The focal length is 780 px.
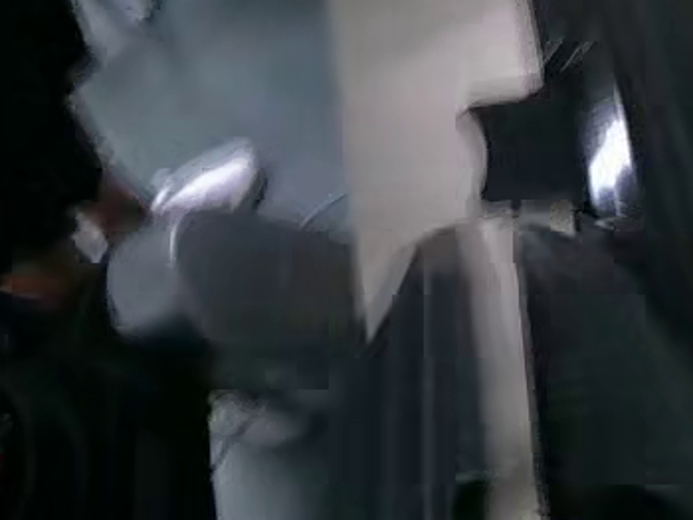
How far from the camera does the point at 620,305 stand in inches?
3.01

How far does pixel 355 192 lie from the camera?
0.717 feet

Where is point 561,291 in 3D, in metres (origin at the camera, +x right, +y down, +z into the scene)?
(0.022, 0.003, 0.078)

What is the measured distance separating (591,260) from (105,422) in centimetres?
32.2

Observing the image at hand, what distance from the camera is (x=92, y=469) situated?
0.352 m

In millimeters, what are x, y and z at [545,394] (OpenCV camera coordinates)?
(17, 12, 68)

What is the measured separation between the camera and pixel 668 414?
6.5cm

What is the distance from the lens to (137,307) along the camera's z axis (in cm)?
41.3

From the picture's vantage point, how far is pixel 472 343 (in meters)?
0.074

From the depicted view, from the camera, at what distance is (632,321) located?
7.4 centimetres

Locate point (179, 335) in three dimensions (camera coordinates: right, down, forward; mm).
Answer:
(-85, 38, 409)

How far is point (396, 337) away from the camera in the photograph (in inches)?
2.97

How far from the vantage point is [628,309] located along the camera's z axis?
2.99 inches

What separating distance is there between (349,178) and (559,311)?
151mm
